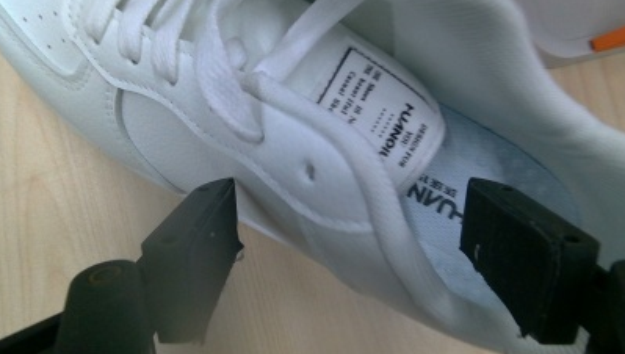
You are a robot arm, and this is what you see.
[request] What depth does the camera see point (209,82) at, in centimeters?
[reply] 10.3 centimeters, roughly.
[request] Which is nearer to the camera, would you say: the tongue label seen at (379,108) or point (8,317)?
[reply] It looks like the tongue label seen at (379,108) is nearer.
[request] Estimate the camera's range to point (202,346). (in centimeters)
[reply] Maybe 16.0 centimeters.
